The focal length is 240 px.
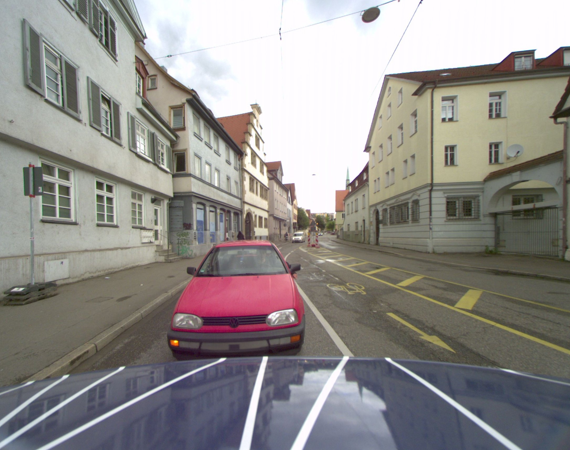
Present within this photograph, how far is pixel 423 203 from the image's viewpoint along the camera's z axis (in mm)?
17209

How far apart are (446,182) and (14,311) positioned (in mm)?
20245

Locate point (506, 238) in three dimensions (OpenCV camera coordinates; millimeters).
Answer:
(13777, 924, 16237)

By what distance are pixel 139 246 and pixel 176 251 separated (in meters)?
3.73

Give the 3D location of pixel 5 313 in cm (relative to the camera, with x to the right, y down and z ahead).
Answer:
(-564, 177, 424)

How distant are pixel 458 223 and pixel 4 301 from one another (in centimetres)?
2069

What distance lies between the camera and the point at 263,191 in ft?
105

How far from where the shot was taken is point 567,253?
11.5 metres

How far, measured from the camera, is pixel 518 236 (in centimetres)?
1622

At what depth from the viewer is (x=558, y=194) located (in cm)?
1219

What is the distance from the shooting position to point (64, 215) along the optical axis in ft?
21.2

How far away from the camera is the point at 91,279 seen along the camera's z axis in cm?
707

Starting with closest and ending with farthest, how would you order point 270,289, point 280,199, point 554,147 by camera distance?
point 270,289 < point 554,147 < point 280,199

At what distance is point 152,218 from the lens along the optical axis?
37.2 feet

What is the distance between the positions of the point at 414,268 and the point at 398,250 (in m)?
9.04

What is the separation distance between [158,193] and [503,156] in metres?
20.5

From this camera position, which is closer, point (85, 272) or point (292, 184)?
point (85, 272)

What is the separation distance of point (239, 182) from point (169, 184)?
35.4 feet

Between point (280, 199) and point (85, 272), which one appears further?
point (280, 199)

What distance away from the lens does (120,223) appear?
349 inches

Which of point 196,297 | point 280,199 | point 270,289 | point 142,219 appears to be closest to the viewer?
point 196,297

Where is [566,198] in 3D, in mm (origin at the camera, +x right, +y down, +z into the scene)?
(12309, -1135, 11730)

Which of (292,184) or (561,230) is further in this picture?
(292,184)
